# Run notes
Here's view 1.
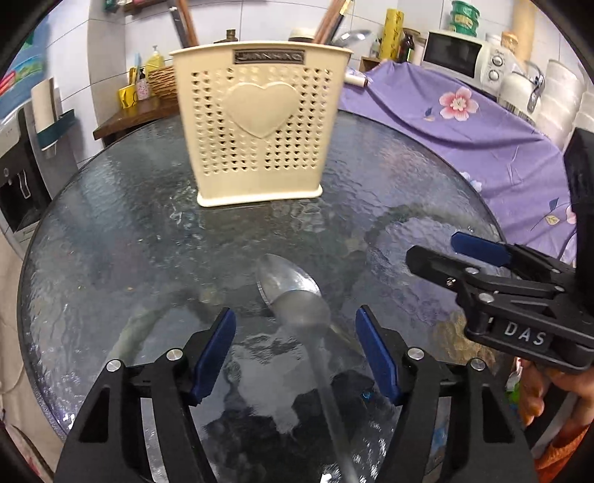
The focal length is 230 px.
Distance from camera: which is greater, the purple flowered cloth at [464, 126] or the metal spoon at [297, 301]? the purple flowered cloth
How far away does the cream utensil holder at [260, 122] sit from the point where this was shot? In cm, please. 16.4 centimetres
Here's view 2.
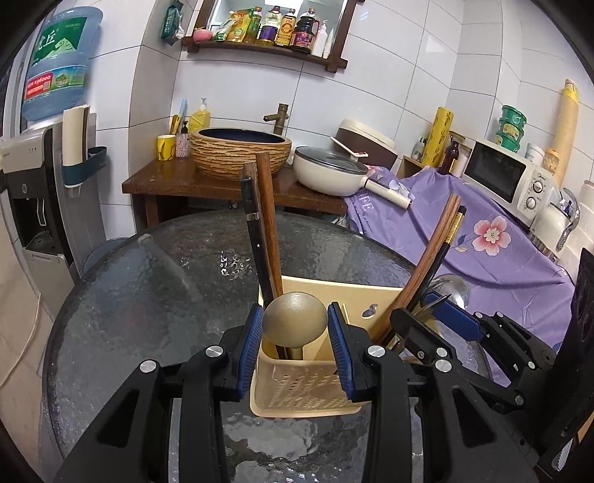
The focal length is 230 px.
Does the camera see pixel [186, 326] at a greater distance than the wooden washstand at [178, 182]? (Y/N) N
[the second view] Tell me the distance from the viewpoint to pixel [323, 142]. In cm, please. 107.1 centimetres
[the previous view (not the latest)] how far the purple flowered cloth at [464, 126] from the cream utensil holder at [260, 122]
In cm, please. 76.2 centimetres
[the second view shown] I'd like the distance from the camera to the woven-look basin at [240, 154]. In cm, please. 64.8 centimetres
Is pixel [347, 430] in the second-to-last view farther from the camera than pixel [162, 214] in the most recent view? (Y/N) N
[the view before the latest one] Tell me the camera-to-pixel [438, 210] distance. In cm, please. 26.0 centimetres
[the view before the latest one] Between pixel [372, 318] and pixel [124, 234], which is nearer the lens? pixel [372, 318]
